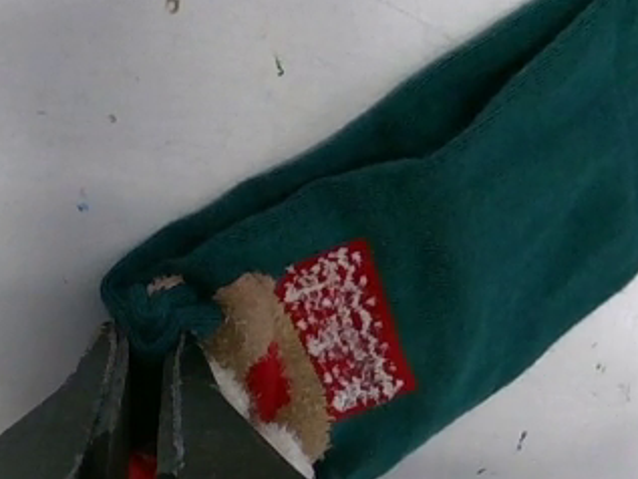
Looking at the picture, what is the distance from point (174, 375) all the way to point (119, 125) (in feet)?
0.17

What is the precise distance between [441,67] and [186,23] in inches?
2.42

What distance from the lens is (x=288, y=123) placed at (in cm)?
16.1

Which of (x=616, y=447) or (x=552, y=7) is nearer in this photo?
(x=552, y=7)

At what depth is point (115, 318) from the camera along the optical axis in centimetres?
14.7

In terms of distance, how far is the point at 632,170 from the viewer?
0.21m

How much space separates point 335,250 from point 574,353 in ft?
0.36

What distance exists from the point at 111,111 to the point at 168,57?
0.047ft

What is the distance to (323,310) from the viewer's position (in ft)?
0.55

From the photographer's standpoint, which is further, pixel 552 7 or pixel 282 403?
pixel 552 7

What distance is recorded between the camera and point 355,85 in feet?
0.55

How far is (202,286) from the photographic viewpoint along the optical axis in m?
0.15

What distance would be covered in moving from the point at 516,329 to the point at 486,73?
0.07 metres

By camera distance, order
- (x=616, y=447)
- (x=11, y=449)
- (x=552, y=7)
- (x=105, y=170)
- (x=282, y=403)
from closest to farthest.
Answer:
1. (x=11, y=449)
2. (x=105, y=170)
3. (x=282, y=403)
4. (x=552, y=7)
5. (x=616, y=447)

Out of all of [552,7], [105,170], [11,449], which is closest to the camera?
[11,449]

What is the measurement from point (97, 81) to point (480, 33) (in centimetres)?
8.8

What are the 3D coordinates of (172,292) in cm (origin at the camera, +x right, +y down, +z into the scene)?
(-2.9, 1.0, 15.1)

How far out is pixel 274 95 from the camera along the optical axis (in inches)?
6.18

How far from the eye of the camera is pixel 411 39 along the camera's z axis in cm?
17.1

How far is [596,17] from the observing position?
0.19 m

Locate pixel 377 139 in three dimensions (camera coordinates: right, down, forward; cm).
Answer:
(1.2, -2.1, 17.2)

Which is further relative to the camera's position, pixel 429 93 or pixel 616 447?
pixel 616 447

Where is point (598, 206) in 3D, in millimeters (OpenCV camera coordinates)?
(69, -8, 211)
